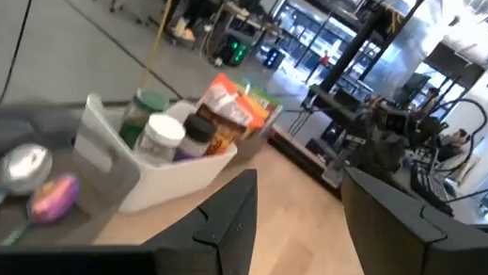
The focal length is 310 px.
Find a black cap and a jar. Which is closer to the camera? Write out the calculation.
Black cap: pixel (201, 130), depth ≈ 39.7 cm
Jar: pixel (164, 134), depth ≈ 34.0 cm
Comparison: 34.0 < 39.7
Answer: jar
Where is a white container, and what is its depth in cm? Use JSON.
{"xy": [169, 181], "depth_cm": 37.5}
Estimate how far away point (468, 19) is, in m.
4.142
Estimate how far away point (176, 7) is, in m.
4.472
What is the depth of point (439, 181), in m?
1.331
